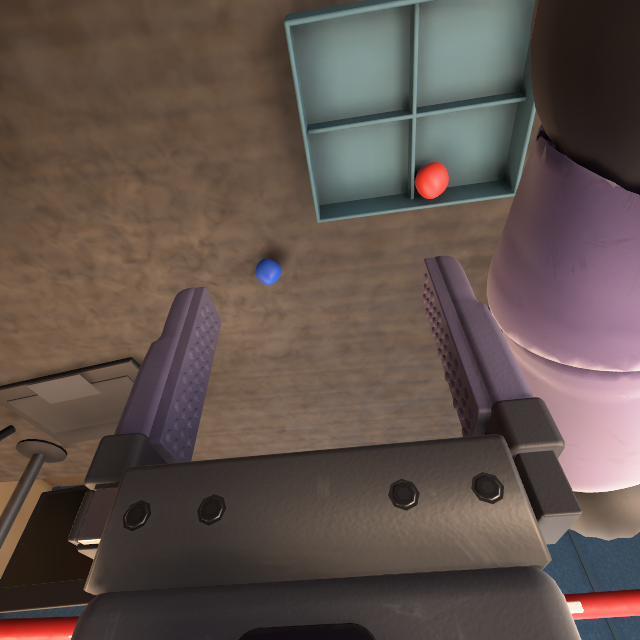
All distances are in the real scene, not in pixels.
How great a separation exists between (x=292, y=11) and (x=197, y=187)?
237 millimetres

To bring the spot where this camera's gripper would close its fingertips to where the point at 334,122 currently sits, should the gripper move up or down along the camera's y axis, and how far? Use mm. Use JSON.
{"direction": "up", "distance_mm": 226}

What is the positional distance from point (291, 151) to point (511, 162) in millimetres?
281

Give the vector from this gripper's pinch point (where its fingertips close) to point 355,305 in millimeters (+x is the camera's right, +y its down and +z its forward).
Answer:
(65, -16, 570)

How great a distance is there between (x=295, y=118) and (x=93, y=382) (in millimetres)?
666

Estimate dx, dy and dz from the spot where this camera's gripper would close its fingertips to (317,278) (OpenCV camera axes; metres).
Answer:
(-0.003, -0.060, 0.525)

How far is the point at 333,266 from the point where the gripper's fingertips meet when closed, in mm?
515

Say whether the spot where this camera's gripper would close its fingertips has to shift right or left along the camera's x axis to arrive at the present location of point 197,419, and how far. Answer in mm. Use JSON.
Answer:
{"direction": "left", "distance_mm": 33}

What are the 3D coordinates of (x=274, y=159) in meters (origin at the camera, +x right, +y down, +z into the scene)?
(-0.060, -0.210, 0.515)

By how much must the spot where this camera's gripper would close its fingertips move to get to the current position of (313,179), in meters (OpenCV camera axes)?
(-0.007, -0.164, 0.355)

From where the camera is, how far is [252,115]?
1.567 ft

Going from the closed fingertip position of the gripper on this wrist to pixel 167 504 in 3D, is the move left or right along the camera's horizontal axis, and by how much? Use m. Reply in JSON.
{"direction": "left", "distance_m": 0.025}

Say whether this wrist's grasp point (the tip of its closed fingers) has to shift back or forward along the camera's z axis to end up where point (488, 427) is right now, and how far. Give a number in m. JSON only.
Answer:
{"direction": "back", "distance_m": 0.045}

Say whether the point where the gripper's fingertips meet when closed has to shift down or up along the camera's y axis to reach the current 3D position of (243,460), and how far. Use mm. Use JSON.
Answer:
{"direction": "down", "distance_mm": 35}

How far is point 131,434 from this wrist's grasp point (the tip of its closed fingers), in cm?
6.9

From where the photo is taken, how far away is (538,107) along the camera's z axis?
9.6cm

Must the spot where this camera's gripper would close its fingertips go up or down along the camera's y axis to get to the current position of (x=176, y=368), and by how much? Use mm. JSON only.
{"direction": "down", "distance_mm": 22}

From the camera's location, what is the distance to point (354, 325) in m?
0.735

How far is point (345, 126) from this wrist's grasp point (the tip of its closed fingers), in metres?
0.395

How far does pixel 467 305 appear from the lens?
103mm
